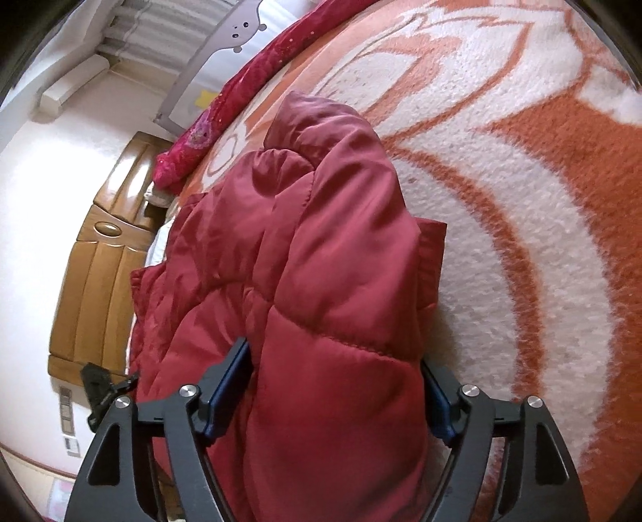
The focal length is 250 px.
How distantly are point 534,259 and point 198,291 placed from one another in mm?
197

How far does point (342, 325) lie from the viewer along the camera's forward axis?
0.07m

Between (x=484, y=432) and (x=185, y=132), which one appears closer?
(x=484, y=432)

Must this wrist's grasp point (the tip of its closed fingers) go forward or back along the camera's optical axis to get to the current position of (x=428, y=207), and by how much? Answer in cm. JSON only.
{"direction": "forward", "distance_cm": 2.4}

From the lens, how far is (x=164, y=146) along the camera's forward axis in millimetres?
1402

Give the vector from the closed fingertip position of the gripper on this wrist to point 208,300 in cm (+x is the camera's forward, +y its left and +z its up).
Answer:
(0.7, 7.2, 2.2)

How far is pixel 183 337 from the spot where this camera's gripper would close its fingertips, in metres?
0.09

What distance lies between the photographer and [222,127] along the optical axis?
870 millimetres

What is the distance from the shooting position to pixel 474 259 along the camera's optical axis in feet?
0.39

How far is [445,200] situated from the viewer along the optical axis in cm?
14.4

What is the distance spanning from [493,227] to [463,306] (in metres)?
0.05

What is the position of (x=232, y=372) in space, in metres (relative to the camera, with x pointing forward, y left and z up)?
(0.086, 0.036, -0.037)

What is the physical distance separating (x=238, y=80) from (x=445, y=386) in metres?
1.23

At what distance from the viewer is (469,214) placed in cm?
12.8

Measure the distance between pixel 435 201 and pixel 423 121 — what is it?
93 mm

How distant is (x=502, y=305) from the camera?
0.10 metres

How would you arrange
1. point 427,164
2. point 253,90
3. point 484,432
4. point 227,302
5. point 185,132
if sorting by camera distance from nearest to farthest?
point 484,432
point 227,302
point 427,164
point 253,90
point 185,132

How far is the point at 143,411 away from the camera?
0.06 meters

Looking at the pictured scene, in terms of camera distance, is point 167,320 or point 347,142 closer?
point 347,142

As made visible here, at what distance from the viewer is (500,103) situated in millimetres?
121

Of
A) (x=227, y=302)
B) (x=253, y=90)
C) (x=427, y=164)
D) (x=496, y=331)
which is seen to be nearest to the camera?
(x=496, y=331)

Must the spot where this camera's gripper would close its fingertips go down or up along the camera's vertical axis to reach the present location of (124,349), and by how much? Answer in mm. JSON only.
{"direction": "down", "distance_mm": 336}

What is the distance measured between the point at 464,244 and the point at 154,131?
218.4 centimetres

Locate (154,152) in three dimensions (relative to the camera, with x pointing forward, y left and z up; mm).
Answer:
(1332, 1267, 911)

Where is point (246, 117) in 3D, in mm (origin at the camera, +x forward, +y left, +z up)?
(687, 269, 541)

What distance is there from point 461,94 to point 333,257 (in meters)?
0.21

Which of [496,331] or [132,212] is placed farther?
[132,212]
